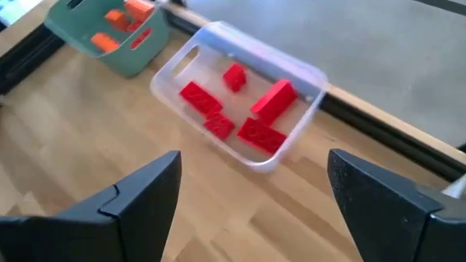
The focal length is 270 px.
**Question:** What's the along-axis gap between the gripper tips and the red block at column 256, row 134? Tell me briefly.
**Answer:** Something like 0.225 metres.

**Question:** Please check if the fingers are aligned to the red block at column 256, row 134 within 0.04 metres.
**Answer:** No

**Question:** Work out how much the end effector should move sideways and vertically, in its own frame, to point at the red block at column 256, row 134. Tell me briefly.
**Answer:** The gripper should go 0.022 metres right and 0.091 metres down.

